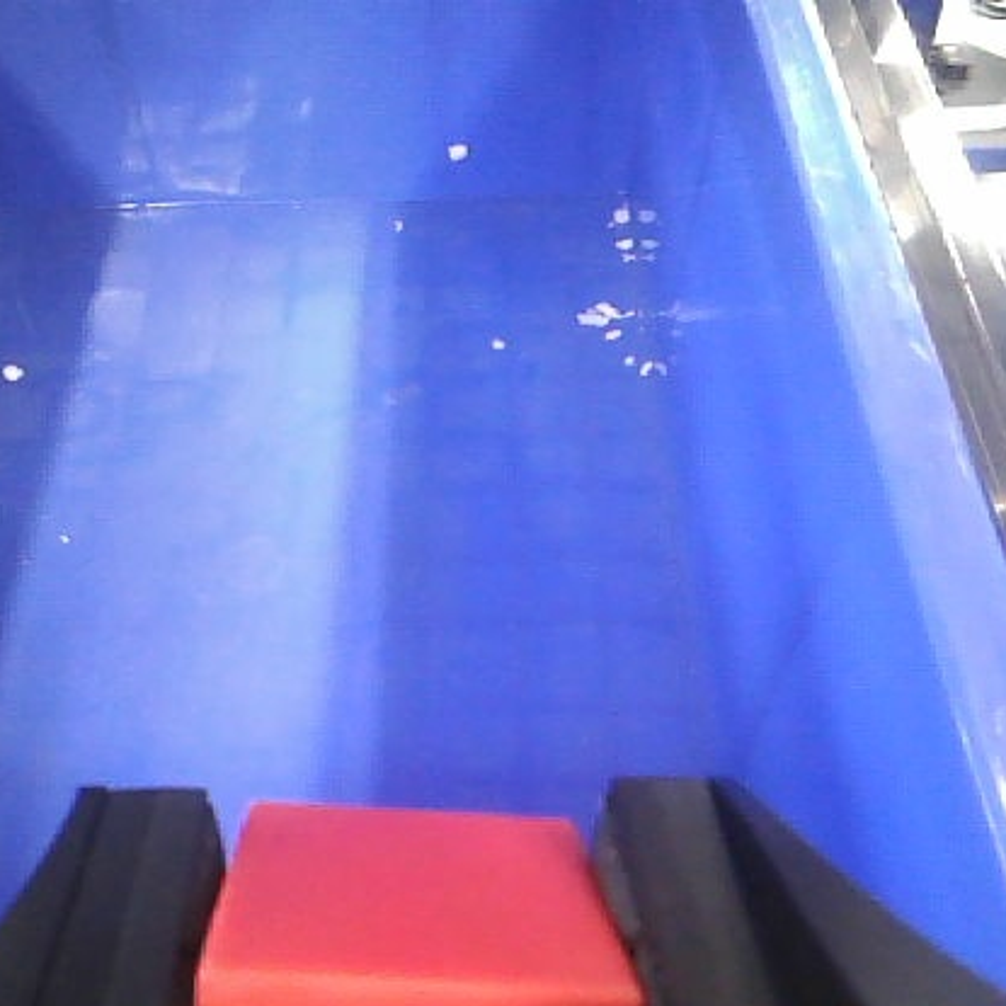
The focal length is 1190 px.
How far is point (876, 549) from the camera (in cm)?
24.3
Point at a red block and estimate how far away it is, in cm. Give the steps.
Location: (423, 995)
Edges: (199, 984), (636, 984)
Size in pixels = 636 - 199 = 437 px
True size ≈ 3.2 cm
Depth = focal length × true size / size in pixels = 1190 × 3.2 / 437 = 8.7 cm
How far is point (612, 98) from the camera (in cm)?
53.9
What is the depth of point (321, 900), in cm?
9.8
